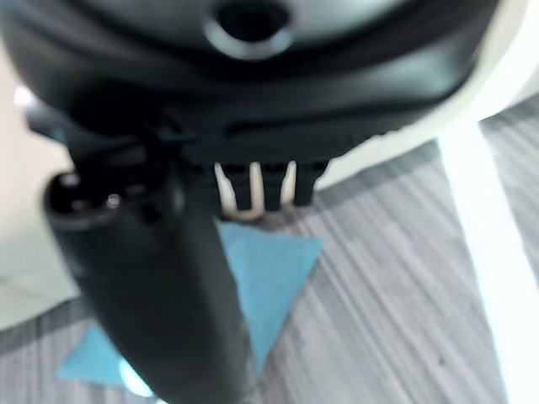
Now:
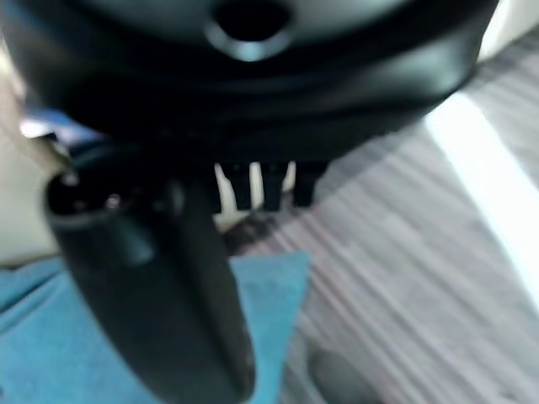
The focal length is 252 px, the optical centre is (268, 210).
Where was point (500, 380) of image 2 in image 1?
[442, 354]
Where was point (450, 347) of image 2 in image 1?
[411, 325]
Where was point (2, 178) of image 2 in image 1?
hidden
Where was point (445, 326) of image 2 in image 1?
[411, 311]
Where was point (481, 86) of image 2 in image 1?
[497, 128]
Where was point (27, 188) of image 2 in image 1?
hidden
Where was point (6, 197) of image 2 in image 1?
hidden
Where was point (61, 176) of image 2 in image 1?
on the gripper
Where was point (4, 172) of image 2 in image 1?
hidden
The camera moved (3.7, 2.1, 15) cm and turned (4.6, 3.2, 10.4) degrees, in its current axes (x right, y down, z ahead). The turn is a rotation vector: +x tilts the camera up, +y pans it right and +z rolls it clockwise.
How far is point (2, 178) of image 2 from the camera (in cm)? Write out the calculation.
Match in image 1: hidden, so can't triangulate
Estimated depth ≈ 21.4 cm
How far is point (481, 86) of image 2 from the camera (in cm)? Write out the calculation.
Match in image 1: (497, 128)
Lens distortion: small
Corrected for the turn = (497, 128) rotated by (-4.6, -3.2, -10.4) degrees = (452, 117)
Parallax in y = 117 - 86 = 31 px
Pixels from centre = 117 - 210 = -93 px
Depth = (focal length · move down - pixels from centre · move ahead) / parallax = (252 · 2.1 - (-93) · 15) / 31 = (529.2 - (-1395)) / 31 = 1924.2 / 31 = 62.1 cm
